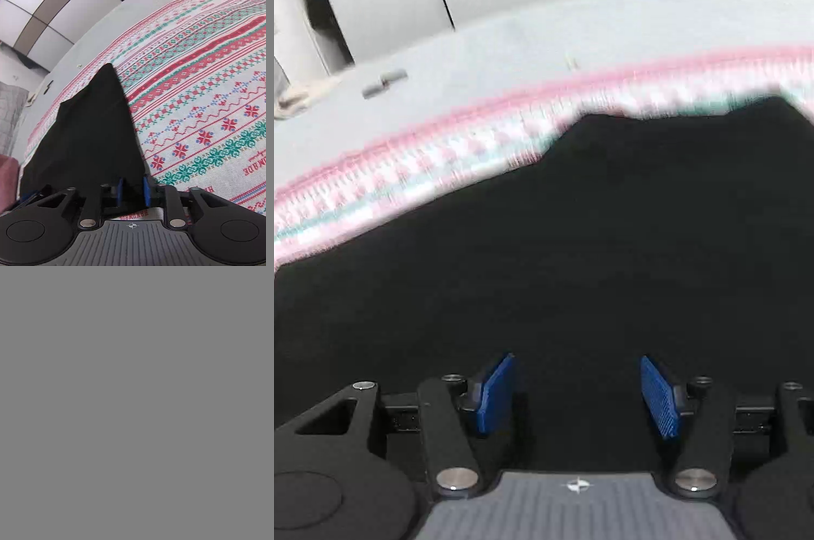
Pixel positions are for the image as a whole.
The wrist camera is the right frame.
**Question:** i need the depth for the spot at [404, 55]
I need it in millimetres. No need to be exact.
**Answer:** 1045

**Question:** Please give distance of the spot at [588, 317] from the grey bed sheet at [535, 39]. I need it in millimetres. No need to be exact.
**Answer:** 682

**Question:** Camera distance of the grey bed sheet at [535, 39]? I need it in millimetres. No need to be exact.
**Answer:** 678

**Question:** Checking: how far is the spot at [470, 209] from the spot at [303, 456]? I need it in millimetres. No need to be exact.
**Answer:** 219

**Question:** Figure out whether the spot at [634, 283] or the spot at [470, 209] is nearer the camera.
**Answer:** spot at [634, 283]

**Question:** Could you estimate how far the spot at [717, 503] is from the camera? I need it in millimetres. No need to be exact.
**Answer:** 51

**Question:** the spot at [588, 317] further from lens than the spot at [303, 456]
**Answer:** Yes

